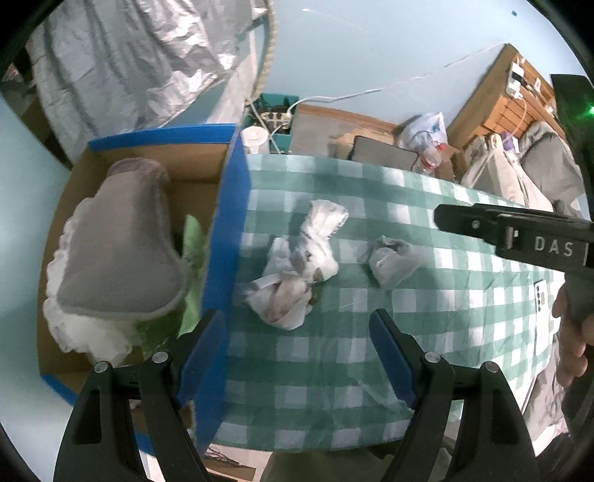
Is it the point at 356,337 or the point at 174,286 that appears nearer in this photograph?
the point at 174,286

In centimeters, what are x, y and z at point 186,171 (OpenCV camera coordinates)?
(-13.9, -9.9, 25.4)

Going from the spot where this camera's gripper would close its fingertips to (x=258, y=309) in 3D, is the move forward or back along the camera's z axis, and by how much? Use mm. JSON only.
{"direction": "forward", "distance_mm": 82}

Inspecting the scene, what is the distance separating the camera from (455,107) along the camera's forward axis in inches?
34.66

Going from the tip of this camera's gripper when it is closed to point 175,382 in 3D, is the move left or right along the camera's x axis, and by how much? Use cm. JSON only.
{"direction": "left", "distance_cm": 4.1}

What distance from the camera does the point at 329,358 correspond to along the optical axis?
0.234m

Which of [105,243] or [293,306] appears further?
[293,306]

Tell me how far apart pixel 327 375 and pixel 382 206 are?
226mm

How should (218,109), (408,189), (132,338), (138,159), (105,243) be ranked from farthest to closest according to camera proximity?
(218,109)
(408,189)
(138,159)
(132,338)
(105,243)

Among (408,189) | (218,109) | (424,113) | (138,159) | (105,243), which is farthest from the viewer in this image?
(424,113)

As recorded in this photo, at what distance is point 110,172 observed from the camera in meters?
0.191

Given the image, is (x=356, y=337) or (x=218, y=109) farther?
(x=218, y=109)

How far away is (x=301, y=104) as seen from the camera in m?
1.153

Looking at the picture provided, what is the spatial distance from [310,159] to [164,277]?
0.243 metres

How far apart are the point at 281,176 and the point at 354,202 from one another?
103mm

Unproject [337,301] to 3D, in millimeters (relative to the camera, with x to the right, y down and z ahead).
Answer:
(48, 60, 253)

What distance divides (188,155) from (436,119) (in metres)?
1.247

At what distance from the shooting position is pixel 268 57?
766mm

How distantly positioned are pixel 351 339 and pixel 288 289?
99 mm

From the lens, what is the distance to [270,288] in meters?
0.219

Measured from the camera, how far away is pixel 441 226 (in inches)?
5.10

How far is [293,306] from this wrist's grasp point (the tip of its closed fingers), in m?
0.091

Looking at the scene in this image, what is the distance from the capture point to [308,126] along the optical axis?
1199 mm

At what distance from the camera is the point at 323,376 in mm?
228

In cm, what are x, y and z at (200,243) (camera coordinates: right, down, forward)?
(-10.0, -0.6, 22.5)

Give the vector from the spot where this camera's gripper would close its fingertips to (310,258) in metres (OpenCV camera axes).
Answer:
(0.016, -0.025, 0.093)

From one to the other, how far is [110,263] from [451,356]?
0.395 metres
